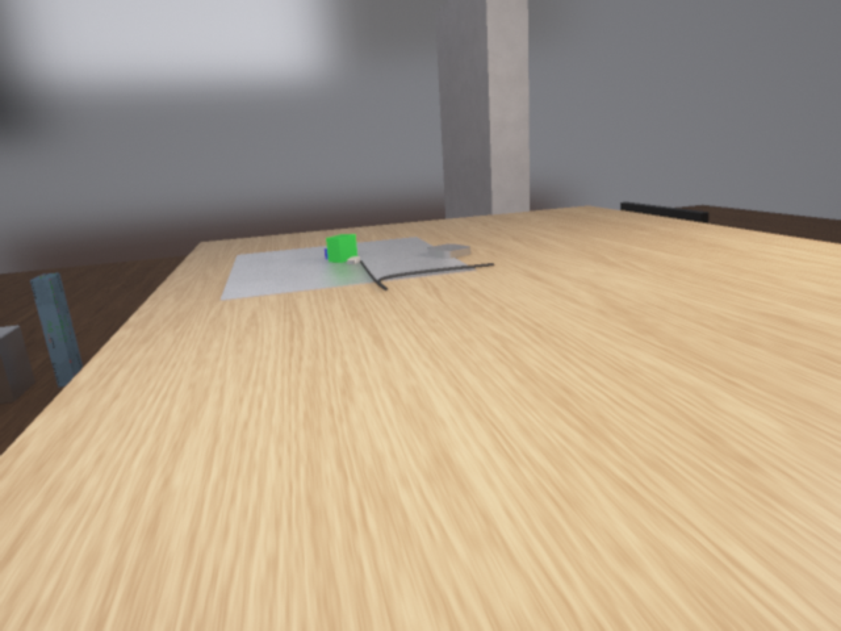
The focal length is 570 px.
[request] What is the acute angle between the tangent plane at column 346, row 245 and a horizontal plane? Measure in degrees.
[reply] Roughly 89 degrees
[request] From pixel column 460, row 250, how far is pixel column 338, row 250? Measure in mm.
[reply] Roughly 229 mm
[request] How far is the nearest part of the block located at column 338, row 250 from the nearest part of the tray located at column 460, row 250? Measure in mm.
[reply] Roughly 137 mm
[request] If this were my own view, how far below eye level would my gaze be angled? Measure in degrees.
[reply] Roughly 16 degrees
